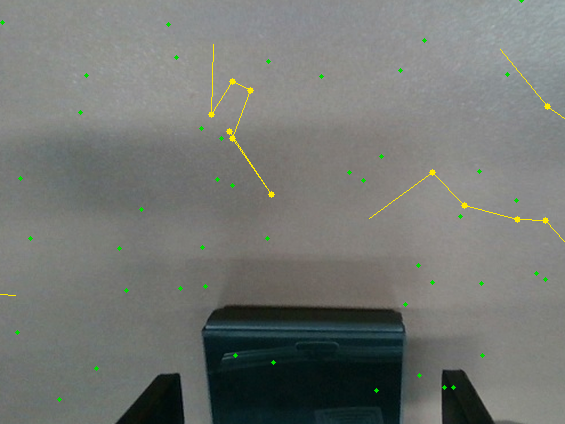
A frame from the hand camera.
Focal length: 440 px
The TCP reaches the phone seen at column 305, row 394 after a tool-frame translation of 0.2 centimeters to the left, 0.3 centimeters down and 0.5 centimeters back.
